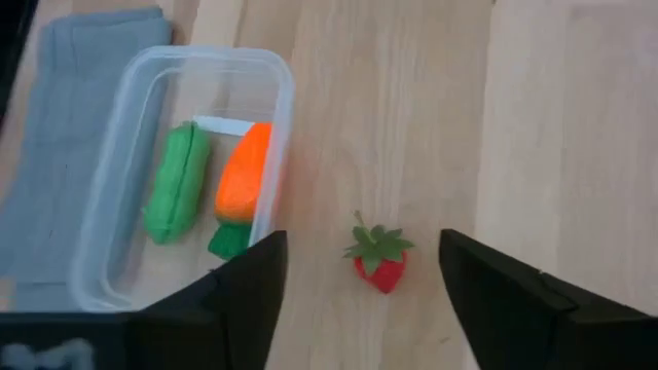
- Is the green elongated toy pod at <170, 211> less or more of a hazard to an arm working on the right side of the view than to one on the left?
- Less
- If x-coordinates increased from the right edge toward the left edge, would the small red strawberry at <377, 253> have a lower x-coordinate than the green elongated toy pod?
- Yes
